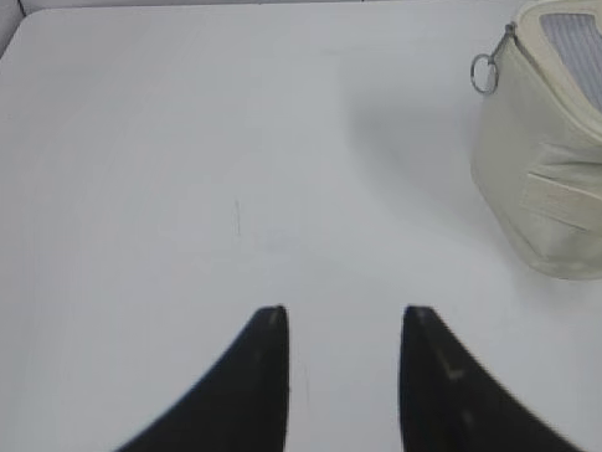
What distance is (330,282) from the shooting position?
0.441m

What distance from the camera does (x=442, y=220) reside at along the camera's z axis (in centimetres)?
47.7

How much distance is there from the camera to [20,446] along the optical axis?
373mm

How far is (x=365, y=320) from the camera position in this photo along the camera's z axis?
0.418 metres

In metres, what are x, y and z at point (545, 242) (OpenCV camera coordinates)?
(0.170, 0.012, 0.420)

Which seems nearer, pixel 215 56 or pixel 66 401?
pixel 66 401

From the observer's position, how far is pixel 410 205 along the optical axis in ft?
1.604

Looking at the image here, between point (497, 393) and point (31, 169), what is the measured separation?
1.680 ft

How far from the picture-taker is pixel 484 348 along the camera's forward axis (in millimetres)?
403

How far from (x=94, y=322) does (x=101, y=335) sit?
1.3 cm

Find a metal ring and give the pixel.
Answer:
(483,72)

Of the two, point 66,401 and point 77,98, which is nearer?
point 66,401

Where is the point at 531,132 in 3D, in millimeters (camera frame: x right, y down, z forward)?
(150, -61, 388)

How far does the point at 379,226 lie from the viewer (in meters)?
0.475

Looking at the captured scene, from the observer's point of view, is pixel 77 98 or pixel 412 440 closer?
pixel 412 440

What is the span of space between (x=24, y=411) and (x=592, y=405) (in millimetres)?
343

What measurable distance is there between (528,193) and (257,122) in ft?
0.851

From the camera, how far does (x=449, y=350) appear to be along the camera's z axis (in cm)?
9.8
